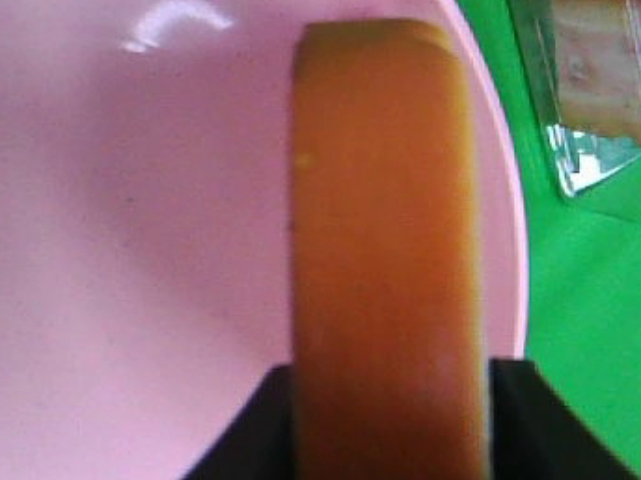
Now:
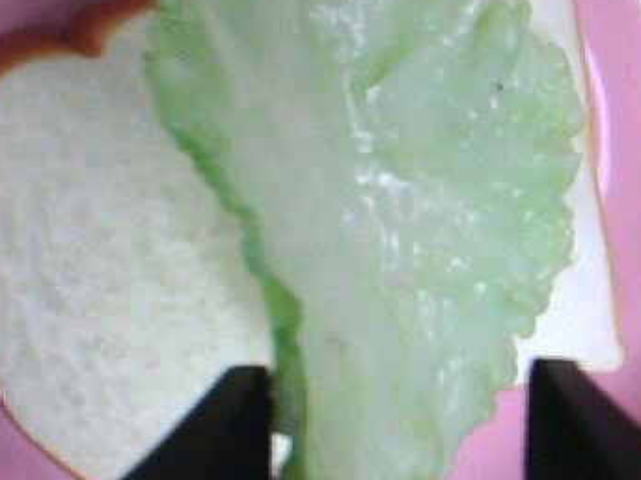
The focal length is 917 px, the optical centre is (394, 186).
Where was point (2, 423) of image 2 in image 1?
out of view
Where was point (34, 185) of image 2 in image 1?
out of view
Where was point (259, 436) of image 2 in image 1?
on the gripper
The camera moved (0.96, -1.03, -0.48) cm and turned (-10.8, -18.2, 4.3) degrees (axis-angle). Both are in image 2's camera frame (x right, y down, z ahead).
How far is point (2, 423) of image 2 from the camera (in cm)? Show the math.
Same point in image 1: out of view, so can't triangulate
Depth ≈ 17.9 cm
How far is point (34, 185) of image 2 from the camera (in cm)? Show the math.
Same point in image 1: out of view, so can't triangulate
Depth ≈ 15.9 cm
